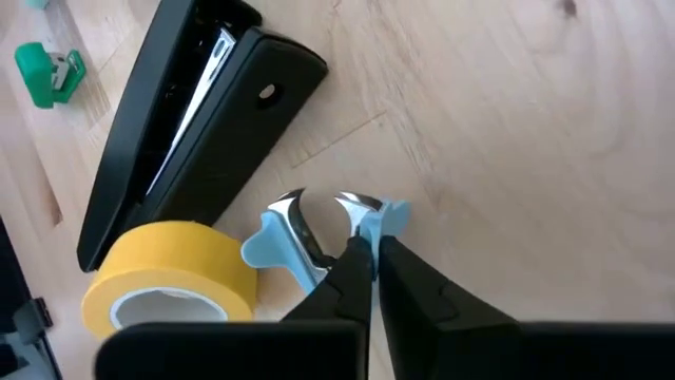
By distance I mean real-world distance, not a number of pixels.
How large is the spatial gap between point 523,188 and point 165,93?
0.431ft

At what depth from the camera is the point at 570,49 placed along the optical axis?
9.6 centimetres

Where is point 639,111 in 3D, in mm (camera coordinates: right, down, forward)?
(81, -22, 91)

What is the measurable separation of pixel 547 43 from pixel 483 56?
1.7cm

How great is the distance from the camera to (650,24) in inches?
3.45

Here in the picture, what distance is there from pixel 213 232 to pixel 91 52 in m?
0.151

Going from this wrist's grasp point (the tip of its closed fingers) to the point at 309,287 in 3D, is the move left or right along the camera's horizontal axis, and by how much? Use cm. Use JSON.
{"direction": "left", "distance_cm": 2.1}

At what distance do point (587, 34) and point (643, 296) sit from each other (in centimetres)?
7.5

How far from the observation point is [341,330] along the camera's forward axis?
3.4 cm

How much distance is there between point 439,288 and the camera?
0.228 feet

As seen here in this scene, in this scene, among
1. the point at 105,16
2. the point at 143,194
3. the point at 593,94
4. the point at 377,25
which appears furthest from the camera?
the point at 105,16

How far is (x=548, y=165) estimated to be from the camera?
10.2cm

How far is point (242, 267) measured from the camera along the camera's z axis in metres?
0.133

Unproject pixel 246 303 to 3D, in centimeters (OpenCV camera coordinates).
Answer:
(-3.5, 4.3, 12.9)

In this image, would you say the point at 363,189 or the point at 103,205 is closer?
the point at 363,189

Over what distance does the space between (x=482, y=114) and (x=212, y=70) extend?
9.4 centimetres

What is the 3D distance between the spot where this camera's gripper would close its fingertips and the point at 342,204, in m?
0.028

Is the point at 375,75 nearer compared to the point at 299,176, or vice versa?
the point at 375,75

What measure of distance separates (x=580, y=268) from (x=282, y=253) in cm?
9.7

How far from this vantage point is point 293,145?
142mm

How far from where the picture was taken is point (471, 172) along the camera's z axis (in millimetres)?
112

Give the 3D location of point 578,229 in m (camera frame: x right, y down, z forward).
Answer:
(0.071, 0.011, 0.100)

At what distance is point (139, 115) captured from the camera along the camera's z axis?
0.134 m

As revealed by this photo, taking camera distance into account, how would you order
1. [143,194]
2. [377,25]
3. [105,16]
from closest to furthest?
[377,25] → [143,194] → [105,16]

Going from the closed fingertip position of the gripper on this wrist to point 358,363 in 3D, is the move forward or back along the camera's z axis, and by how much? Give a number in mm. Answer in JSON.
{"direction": "back", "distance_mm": 74}

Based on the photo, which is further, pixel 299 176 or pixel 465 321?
pixel 299 176

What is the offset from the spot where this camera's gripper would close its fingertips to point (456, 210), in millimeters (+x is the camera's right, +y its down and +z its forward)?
(29, -12, 7)
